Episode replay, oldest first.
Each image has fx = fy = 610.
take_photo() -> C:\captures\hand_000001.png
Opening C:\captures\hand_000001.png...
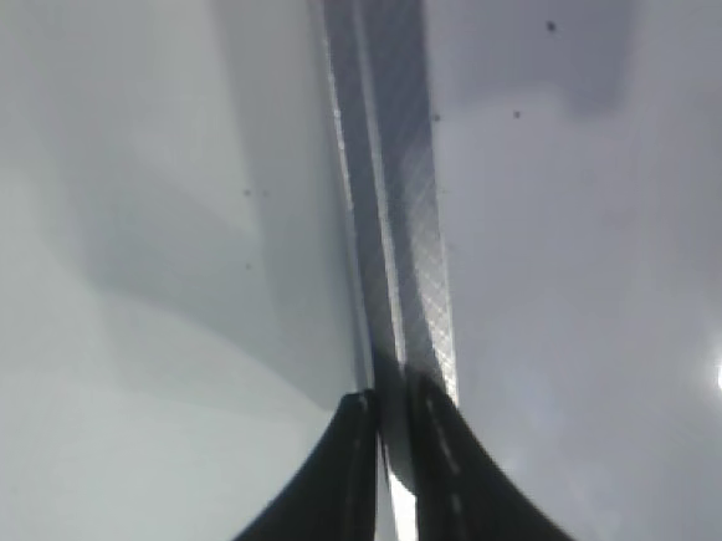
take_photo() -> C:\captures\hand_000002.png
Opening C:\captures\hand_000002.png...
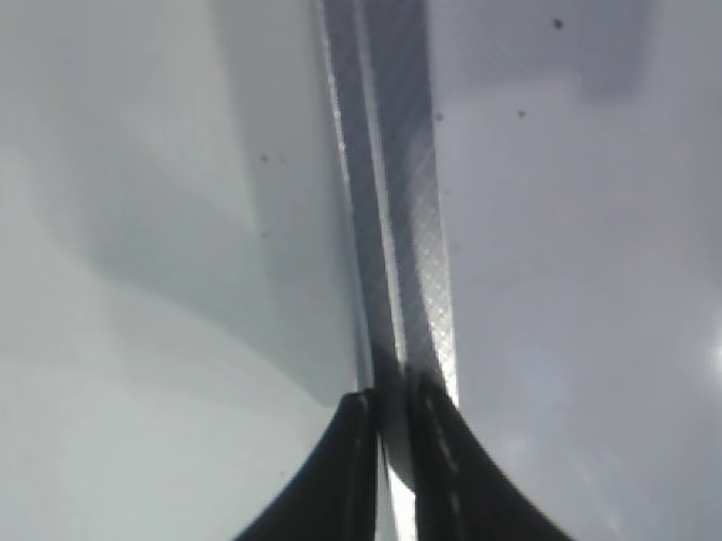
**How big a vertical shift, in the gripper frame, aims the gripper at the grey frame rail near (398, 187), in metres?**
up: 0.048

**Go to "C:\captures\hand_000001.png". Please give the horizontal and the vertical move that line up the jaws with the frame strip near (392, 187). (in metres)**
left: 0.001, up: 0.048

